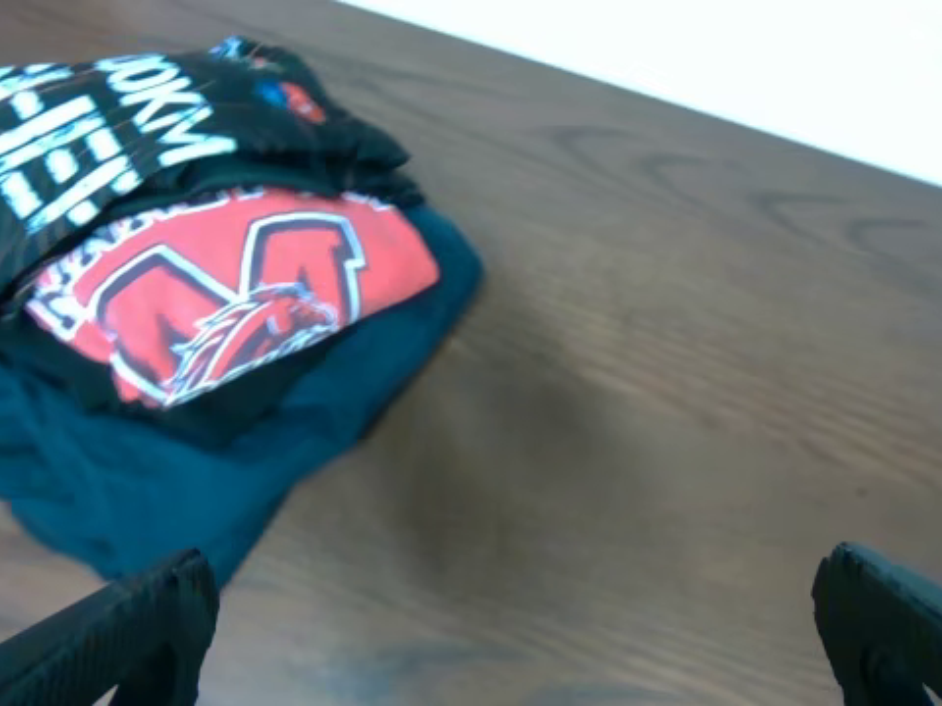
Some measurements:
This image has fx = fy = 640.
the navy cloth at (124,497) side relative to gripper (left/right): left
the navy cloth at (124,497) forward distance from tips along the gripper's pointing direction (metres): 0.169
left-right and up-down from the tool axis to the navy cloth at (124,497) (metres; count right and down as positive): (-0.187, 0.121)
